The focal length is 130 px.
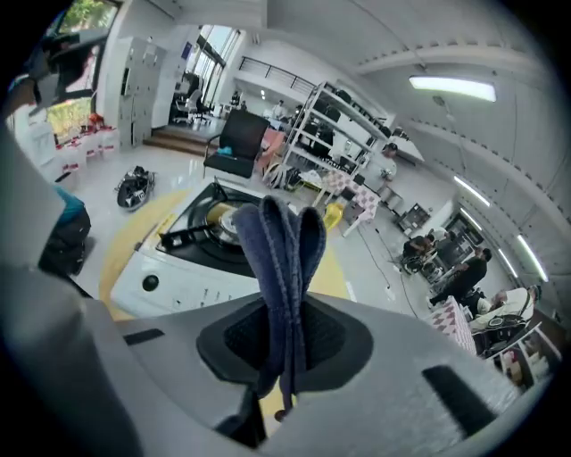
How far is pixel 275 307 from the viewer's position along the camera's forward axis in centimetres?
7.3

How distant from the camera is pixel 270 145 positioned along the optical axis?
2.197m

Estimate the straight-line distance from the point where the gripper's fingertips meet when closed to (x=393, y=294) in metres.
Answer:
2.343

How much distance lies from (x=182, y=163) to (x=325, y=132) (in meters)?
3.647

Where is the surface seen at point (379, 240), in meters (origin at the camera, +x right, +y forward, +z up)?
(2.091, 2.627, -0.367)

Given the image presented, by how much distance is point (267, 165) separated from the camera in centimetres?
236.2

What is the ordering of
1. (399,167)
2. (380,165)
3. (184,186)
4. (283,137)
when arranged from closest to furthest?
(184,186) < (380,165) < (283,137) < (399,167)

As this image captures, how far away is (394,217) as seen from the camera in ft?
16.174

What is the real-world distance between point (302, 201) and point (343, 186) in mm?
742

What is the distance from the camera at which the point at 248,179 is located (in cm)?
205.9

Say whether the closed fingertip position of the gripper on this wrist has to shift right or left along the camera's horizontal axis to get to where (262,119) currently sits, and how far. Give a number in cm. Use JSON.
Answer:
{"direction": "left", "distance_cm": 26.4}

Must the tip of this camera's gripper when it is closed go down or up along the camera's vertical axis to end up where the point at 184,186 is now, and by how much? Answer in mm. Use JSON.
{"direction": "up", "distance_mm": 508}

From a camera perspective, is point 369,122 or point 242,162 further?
point 369,122

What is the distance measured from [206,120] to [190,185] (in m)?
3.589

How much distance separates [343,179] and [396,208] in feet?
16.327

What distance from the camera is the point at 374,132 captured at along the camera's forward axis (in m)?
2.300

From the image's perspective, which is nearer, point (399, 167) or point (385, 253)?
point (385, 253)

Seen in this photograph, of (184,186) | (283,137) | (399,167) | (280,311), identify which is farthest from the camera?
(399,167)

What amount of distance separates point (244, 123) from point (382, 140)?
3.126 metres

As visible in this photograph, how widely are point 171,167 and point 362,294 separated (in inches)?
118.18

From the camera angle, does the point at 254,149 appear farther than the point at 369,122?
No

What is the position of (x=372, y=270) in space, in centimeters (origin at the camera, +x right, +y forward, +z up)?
(130.6, 176.0, -69.2)

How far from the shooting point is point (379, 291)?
58.28 inches

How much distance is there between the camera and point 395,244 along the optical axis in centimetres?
293.9

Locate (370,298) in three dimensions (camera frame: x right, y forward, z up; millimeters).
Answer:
(1029, 1346, -904)

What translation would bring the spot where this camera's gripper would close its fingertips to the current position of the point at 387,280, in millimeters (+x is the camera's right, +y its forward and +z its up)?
(1601, 1607, -834)

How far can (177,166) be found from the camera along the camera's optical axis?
60.58 inches
